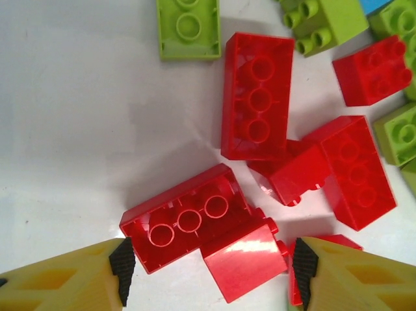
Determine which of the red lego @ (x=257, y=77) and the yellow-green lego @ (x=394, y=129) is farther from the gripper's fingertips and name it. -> yellow-green lego
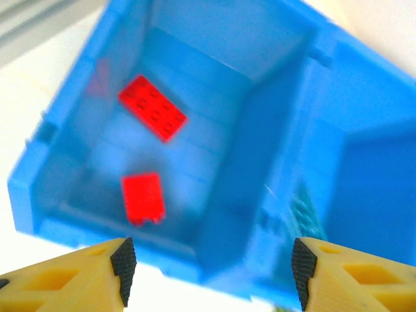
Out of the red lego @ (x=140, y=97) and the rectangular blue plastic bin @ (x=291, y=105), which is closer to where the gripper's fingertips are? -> rectangular blue plastic bin
